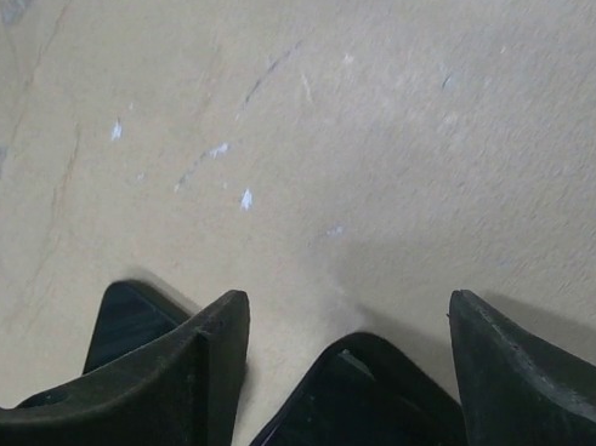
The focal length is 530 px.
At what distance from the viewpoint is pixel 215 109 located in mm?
199

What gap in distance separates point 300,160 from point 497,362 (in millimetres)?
105

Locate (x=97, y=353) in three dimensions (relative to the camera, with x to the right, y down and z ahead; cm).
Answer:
(-8.2, 5.4, 22.6)

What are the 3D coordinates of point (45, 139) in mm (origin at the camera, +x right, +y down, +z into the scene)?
(-113, -37, 251)

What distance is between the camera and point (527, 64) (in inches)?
5.52

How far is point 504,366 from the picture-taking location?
3.53 inches

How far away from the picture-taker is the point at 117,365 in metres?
0.095

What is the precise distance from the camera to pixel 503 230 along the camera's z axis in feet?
0.477

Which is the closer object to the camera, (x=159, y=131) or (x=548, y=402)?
(x=548, y=402)

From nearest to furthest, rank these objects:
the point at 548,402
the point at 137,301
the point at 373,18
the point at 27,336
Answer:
the point at 548,402 < the point at 373,18 < the point at 137,301 < the point at 27,336

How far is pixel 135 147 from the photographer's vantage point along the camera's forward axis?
0.222 metres

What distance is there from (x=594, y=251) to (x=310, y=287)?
0.090 m

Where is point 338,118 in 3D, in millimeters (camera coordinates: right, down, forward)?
(13, -34, 172)

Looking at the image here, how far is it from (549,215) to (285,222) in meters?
0.086

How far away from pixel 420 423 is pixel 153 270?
0.123 m

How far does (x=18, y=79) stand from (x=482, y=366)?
245 millimetres

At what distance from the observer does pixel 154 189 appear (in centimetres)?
21.7

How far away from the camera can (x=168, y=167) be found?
212mm

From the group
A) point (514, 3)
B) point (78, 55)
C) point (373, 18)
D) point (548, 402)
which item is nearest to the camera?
point (548, 402)

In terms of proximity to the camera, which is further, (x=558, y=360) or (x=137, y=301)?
(x=137, y=301)

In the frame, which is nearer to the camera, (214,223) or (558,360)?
(558,360)

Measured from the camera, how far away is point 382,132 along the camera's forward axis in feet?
0.538

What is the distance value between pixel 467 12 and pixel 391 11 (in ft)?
0.078
